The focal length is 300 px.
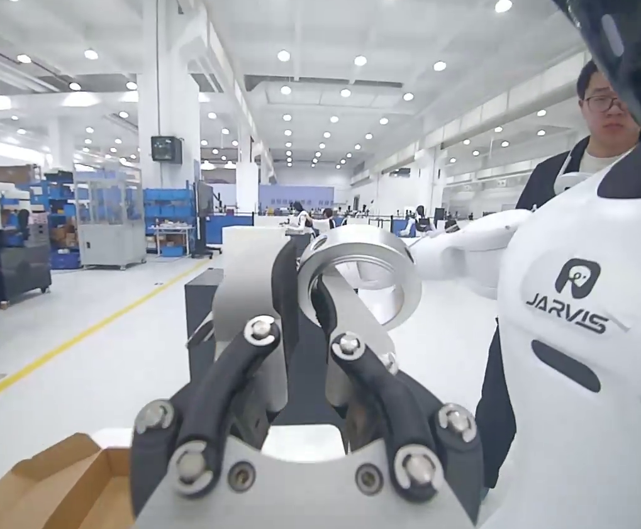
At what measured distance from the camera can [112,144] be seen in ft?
22.82

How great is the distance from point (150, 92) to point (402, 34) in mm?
4884

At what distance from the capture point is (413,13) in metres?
5.15

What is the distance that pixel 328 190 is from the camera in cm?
759.8

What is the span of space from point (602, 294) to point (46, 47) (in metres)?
8.82

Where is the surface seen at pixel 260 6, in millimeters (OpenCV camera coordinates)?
(-1066, -4589, 5131)

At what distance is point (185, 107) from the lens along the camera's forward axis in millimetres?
5702

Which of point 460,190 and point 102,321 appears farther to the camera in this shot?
point 460,190

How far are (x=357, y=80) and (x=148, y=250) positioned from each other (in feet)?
21.58

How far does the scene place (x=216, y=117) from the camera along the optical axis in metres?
7.62

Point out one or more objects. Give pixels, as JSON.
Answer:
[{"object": "wide silver metal ring", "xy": [360, 288]}]

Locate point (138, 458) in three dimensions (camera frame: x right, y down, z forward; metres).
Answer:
(-0.040, 0.043, 0.062)

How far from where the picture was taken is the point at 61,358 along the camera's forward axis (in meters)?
2.28

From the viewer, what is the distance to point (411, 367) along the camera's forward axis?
2.46m

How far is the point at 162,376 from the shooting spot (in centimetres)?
217.1

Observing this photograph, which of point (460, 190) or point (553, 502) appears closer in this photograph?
point (553, 502)

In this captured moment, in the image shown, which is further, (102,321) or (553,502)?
(102,321)

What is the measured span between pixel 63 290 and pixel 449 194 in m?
8.62
